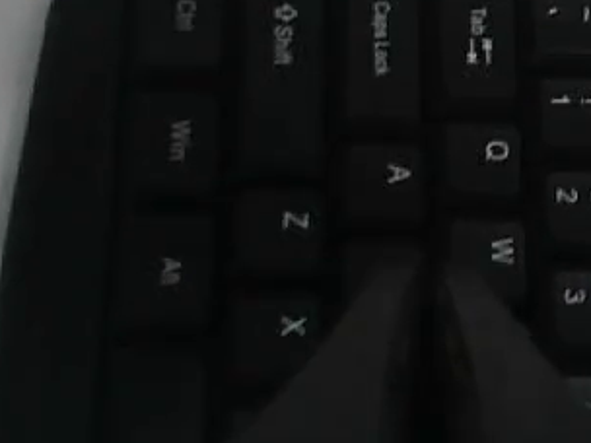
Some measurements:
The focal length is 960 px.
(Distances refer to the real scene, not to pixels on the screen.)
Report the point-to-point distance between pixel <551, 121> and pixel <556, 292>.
3.2 centimetres
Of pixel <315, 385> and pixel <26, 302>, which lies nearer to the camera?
pixel <315, 385>
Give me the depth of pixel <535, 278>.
17.5 centimetres
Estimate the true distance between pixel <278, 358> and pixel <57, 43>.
7.3 centimetres
